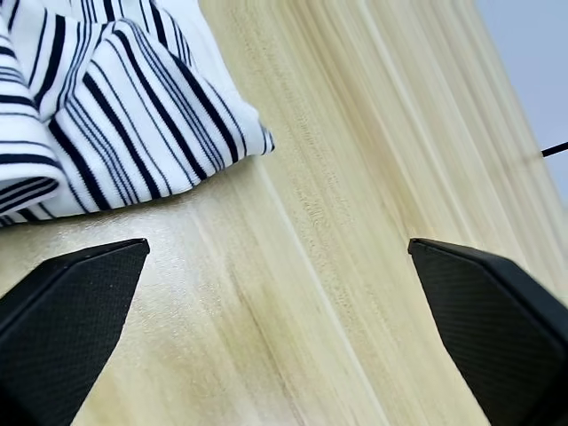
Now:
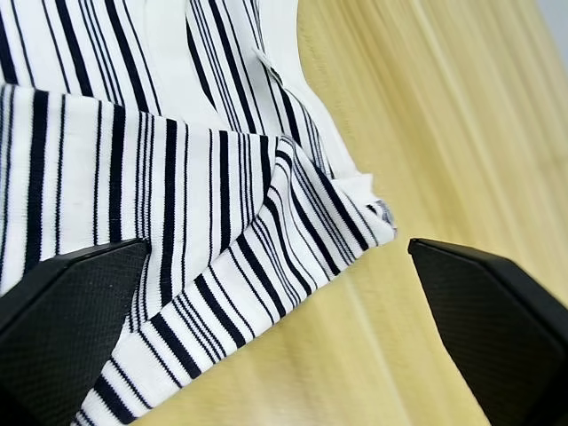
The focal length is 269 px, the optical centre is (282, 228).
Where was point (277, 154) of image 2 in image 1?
moved
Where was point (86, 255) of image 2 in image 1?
on the gripper
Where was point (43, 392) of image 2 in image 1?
on the gripper
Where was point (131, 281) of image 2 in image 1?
on the gripper
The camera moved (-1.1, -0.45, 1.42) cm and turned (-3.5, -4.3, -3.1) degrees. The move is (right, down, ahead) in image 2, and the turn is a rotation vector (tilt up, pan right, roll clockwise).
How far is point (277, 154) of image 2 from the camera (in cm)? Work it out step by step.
In image 1: it moved, so can't triangulate
Depth by eye ≈ 13.1 cm
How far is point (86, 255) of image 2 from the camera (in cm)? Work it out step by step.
In image 1: it moves with the camera, so can't triangulate
Depth by eye ≈ 6.9 cm
